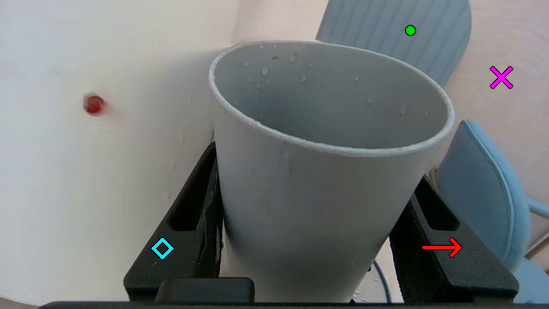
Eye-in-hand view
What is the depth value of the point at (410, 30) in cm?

92.7 centimetres

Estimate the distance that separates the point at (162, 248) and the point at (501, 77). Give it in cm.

126.1 centimetres

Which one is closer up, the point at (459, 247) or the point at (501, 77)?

the point at (459, 247)

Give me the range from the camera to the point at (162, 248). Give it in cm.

7.6 centimetres

